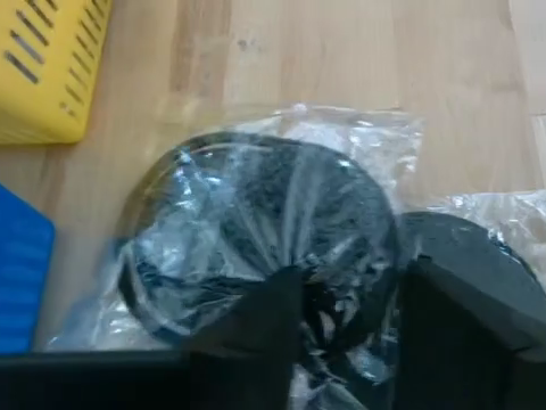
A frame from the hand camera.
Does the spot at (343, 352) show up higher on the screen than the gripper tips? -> no
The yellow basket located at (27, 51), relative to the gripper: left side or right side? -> left
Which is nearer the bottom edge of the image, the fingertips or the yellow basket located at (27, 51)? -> the fingertips
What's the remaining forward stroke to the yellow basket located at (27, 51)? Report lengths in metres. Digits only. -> 0.018
